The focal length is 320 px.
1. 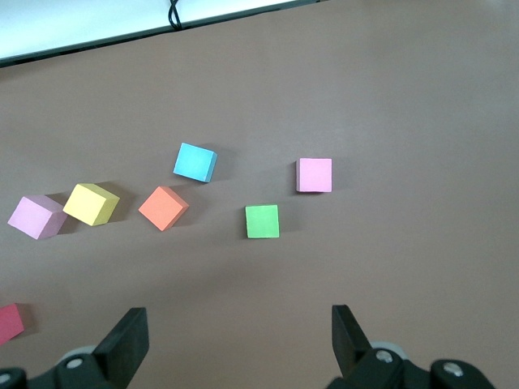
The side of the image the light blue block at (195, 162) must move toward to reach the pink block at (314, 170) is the right.
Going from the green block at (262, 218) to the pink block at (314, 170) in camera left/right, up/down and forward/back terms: 9.5 centimetres right, 8.8 centimetres up and 0.1 centimetres back.
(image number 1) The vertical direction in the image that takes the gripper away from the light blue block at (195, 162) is down.
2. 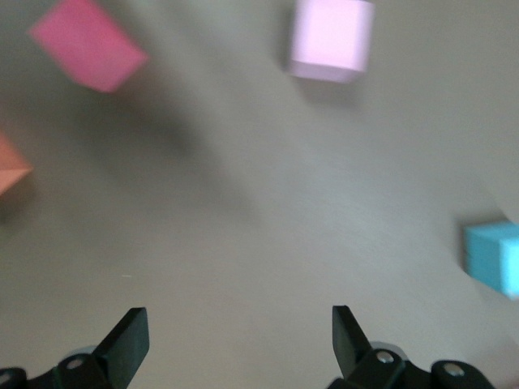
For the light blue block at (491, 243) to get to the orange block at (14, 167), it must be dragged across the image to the left.
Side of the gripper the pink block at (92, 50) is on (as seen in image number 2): left
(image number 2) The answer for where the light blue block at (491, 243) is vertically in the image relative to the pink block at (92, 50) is down.
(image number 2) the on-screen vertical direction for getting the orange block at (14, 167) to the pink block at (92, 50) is up
